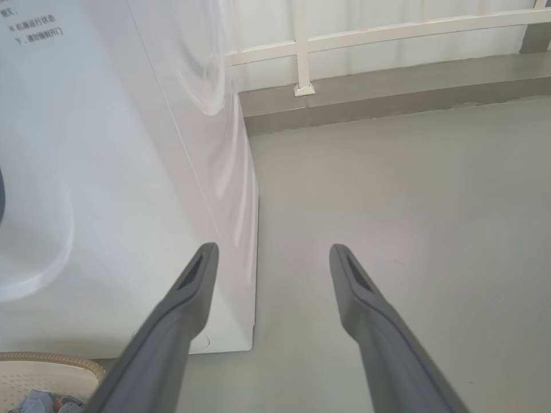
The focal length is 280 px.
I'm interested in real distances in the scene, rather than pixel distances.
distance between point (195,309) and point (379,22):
107 cm
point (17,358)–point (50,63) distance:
40 cm
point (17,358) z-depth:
34 cm
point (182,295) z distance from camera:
7 cm
